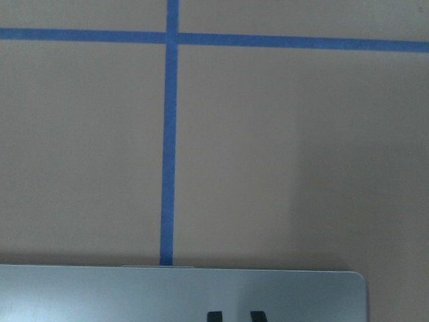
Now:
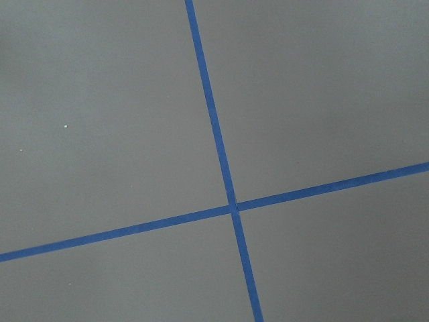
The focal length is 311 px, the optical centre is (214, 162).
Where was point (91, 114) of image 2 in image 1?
out of view
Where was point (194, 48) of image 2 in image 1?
out of view
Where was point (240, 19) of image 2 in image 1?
out of view
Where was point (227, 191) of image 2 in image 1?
[172, 14]
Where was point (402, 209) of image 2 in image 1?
[399, 95]
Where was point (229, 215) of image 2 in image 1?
[166, 47]
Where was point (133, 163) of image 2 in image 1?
out of view
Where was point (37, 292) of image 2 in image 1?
out of view
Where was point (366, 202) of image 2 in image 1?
[355, 74]
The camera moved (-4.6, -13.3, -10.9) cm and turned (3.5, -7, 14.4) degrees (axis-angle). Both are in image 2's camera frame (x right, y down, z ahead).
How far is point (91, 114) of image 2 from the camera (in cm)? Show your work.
Same point in image 1: out of view, so can't triangulate
Depth by eye ≈ 41.2 cm
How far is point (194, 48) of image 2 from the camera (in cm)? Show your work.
Same point in image 1: out of view, so can't triangulate
Depth by eye ≈ 40.2 cm
